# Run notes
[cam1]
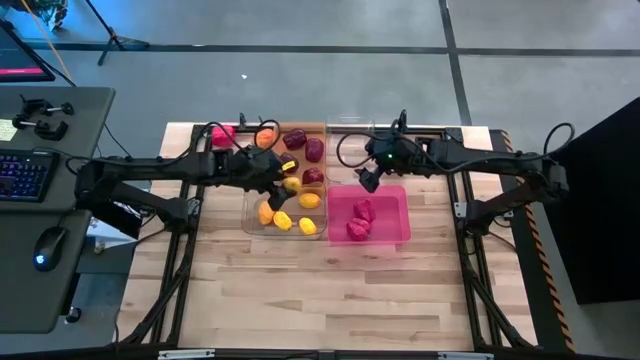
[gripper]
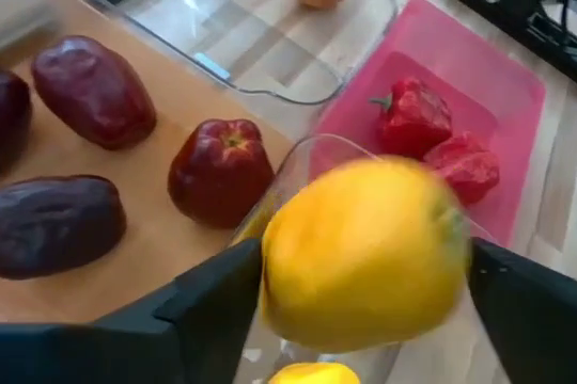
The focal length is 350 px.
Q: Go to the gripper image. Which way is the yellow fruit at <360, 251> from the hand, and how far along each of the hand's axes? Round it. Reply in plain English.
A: Estimate: 0 cm to the left, 1 cm up and 2 cm back.
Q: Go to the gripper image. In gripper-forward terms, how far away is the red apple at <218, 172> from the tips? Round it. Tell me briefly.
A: Around 12 cm to go.
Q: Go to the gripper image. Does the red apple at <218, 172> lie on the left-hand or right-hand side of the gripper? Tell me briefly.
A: Left for the red apple at <218, 172>.
